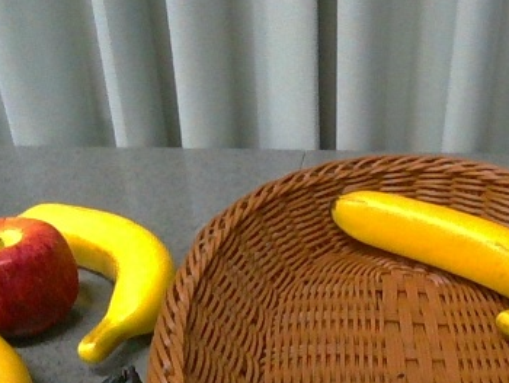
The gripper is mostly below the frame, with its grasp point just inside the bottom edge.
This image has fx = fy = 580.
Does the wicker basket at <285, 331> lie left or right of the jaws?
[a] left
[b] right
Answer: a
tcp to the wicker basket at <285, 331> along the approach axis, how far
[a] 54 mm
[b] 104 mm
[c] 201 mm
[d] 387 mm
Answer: c
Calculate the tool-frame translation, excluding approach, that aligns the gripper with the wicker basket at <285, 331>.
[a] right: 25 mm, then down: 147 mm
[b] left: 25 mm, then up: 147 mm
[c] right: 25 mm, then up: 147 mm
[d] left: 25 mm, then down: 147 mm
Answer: d
